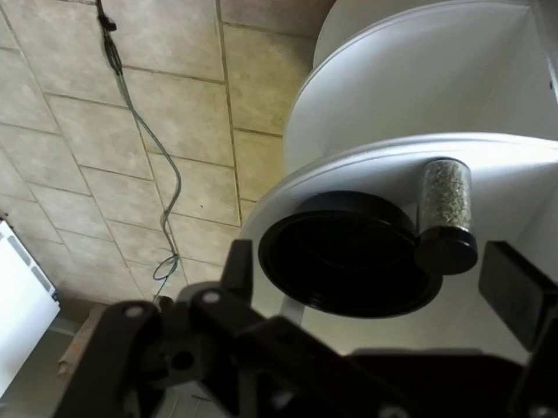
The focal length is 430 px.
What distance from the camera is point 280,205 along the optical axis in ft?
1.485

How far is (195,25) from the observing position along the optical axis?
1.024 metres

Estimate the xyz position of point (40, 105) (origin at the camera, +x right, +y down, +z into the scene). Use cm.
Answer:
(-77.1, -33.5, 139.6)

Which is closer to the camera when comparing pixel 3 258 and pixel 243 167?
pixel 243 167

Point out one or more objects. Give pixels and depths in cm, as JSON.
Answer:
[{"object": "black bowl", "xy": [348, 262], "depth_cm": 49.0}, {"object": "spice bottle", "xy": [446, 200], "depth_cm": 32.2}]

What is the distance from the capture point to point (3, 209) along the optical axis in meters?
2.025

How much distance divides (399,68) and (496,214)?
0.951 ft

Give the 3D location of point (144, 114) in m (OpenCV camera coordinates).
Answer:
(-0.405, -0.287, 1.293)

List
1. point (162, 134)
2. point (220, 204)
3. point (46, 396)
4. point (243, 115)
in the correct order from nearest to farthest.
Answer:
point (243, 115) → point (162, 134) → point (220, 204) → point (46, 396)

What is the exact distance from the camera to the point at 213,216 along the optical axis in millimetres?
1603

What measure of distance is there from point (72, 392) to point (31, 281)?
264.8cm

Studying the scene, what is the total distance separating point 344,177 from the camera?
1.314 feet

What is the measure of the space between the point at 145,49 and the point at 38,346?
7.972 ft

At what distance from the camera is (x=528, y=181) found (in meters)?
0.351

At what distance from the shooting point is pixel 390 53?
57.9cm

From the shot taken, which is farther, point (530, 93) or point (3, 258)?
point (3, 258)

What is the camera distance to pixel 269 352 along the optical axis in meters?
0.087
